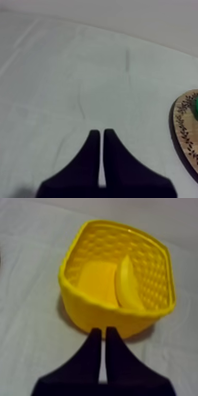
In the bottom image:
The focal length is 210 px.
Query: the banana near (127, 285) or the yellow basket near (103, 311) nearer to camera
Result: yellow basket
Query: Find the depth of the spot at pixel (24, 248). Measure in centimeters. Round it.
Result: 44
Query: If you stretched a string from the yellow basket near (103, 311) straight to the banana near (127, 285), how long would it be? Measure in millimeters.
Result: 177
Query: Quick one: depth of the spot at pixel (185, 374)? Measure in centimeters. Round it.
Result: 34
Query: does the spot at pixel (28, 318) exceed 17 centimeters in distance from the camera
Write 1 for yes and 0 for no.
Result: 1
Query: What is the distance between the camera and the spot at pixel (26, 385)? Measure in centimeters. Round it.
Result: 27
